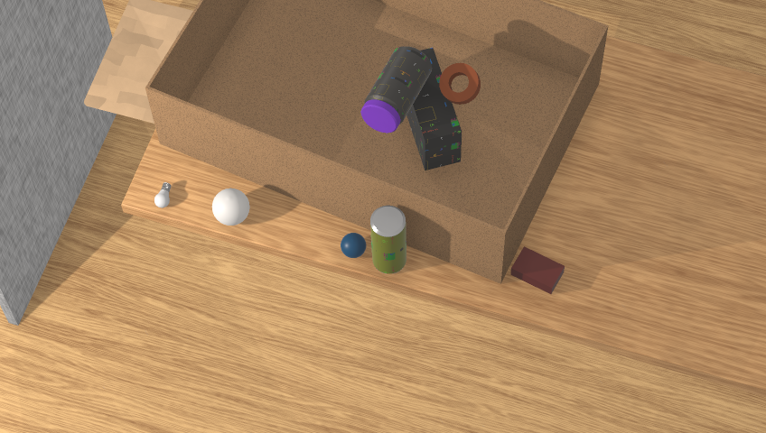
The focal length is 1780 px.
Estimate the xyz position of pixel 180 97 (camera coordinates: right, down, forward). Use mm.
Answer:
(-327, -191, 2873)

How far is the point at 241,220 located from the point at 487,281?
0.394 meters

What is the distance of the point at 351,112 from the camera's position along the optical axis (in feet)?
9.503

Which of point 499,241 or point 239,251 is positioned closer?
point 499,241

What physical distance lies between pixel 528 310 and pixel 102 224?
114.9 cm

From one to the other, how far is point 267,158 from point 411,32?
38.4 cm

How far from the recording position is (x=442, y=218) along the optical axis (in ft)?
8.697

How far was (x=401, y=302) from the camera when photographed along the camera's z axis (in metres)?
3.464

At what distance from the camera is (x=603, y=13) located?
12.366ft

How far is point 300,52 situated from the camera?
9.687ft

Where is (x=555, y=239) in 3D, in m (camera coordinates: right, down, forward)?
(0.268, 0.036, 2.783)

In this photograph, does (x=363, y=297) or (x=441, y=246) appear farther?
(x=363, y=297)

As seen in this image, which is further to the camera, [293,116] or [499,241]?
[293,116]

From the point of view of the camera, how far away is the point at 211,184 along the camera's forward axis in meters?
2.842

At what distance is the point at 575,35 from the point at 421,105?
272 millimetres

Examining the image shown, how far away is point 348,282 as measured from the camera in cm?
348.6

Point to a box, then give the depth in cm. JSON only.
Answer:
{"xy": [434, 122], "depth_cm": 277.1}

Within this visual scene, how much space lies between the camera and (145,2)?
9.871 ft
